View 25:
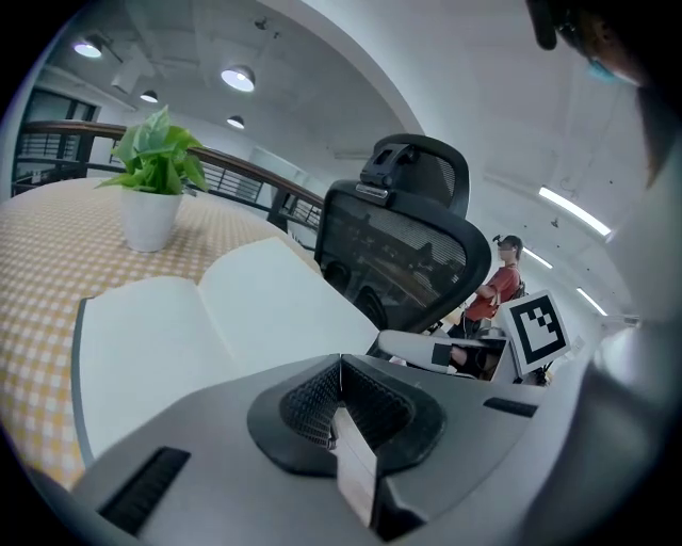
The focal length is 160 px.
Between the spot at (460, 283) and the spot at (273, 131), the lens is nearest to the spot at (460, 283).
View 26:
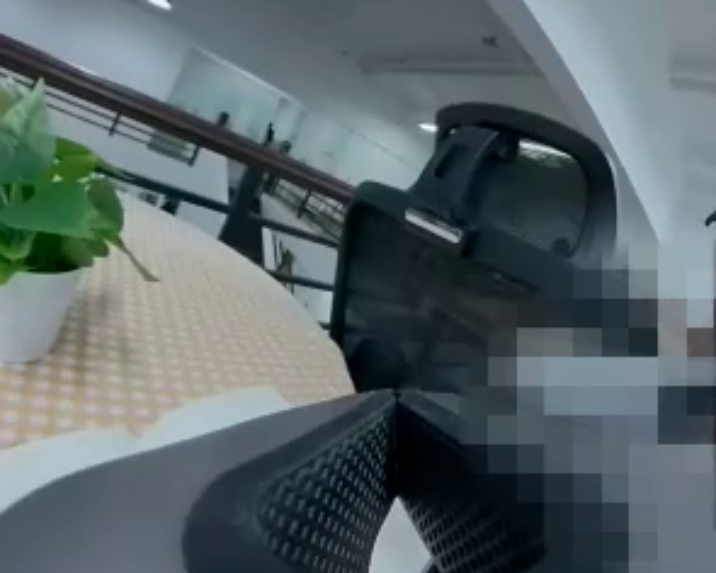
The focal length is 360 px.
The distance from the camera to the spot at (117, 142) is four thousand five hundred thirty-six millimetres.
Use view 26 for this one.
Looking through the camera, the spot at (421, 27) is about three thousand three hundred ten millimetres away.
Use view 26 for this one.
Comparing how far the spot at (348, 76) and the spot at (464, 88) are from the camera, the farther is the spot at (348, 76).
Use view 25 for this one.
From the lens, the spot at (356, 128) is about two thousand eight hundred twenty-nine millimetres away.
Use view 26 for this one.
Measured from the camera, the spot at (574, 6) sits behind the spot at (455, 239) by one thousand one hundred three millimetres.
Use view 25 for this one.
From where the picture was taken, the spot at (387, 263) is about three hundred seventy-four millimetres away.
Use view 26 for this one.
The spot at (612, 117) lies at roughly two thousand one hundred forty-one millimetres from the camera.
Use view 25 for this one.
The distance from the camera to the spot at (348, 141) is three thousand four hundred forty-nine millimetres.
